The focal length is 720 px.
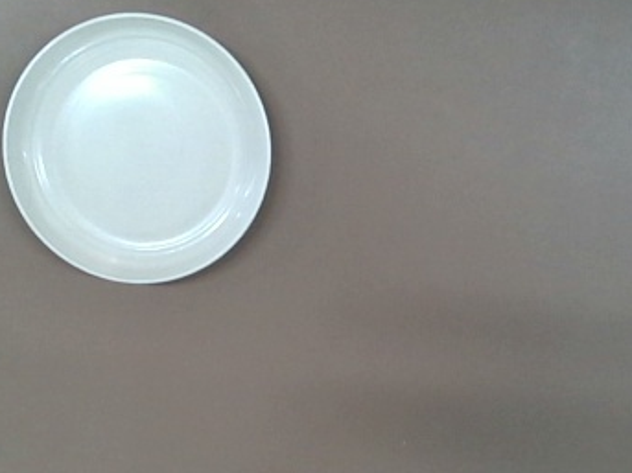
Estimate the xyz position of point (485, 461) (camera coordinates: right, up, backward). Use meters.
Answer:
(0.142, -0.190, -0.605)

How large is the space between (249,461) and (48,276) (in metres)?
0.23

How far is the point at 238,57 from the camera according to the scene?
54.1 cm

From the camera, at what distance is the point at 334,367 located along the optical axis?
1.915 ft

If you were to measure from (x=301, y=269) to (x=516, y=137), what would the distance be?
0.20m

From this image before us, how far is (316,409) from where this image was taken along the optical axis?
58.8 centimetres

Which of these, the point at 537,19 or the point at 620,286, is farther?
the point at 620,286

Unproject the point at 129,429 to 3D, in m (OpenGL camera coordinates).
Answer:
(-0.156, -0.162, -0.579)

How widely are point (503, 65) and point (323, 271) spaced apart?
20.9 cm

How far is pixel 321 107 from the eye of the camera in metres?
0.55

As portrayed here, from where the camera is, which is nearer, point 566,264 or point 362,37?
point 362,37

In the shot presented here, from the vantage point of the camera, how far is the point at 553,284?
23.13 inches

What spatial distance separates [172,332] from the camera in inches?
22.43

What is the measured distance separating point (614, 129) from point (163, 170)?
1.150 feet

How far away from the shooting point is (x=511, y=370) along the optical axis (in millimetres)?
595

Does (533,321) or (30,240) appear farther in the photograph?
(533,321)

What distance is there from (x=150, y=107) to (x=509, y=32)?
0.28 meters

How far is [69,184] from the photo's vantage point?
1.772 feet

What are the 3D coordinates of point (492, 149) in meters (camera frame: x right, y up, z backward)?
(0.136, 0.067, -0.568)

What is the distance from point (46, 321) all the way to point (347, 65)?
1.024 ft

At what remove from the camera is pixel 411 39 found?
0.55m
